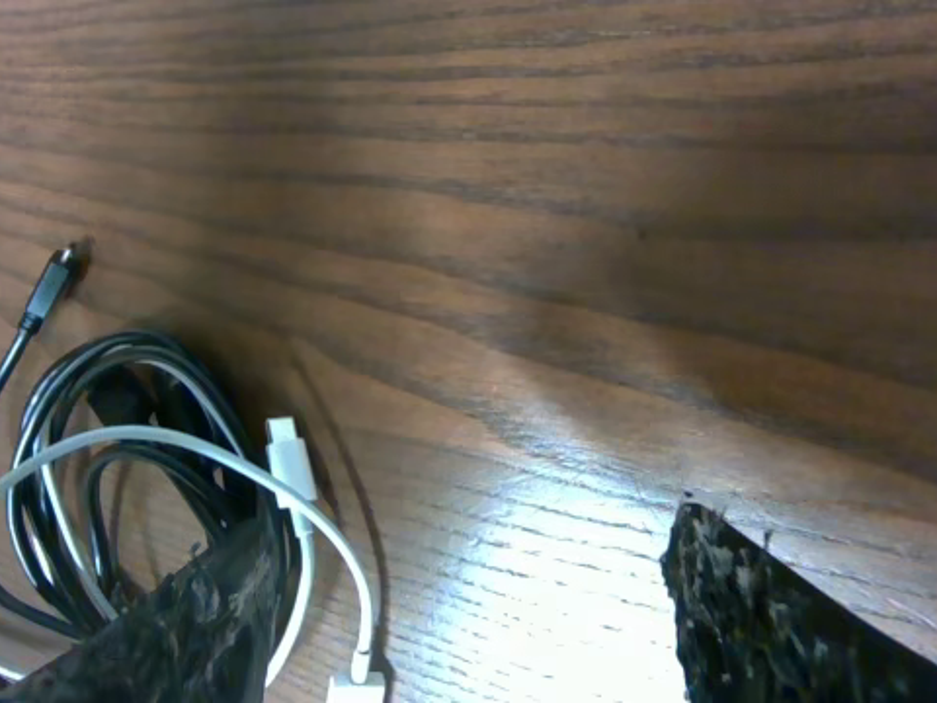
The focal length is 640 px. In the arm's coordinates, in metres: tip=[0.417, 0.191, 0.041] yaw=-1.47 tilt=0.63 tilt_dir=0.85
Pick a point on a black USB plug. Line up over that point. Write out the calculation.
Black USB plug: pixel (65, 264)
Going straight down, the gripper lands at: (557, 511)
Gap right in the image ~ -0.166 m
Gap up in the image ~ 0.064 m
Image right, in the arm's axes = (cos(yaw), sin(yaw)) = (cos(-1.47), sin(-1.47)) = (0.101, -0.995)
Image up, in the arm's axes = (-sin(yaw), cos(yaw)) = (0.995, 0.101)
Move = gap right * image right + gap up * image up = -0.166 * (0.101, -0.995) + 0.064 * (0.995, 0.101) = (0.047, 0.172) m
New position = tip + move = (0.417, 0.191) + (0.047, 0.172) = (0.464, 0.363) m
Distance to move = sqrt(0.047**2 + 0.172**2) = 0.178 m
Lined up before the move (within 0.02 m)? 0.178 >= 0.02, so no
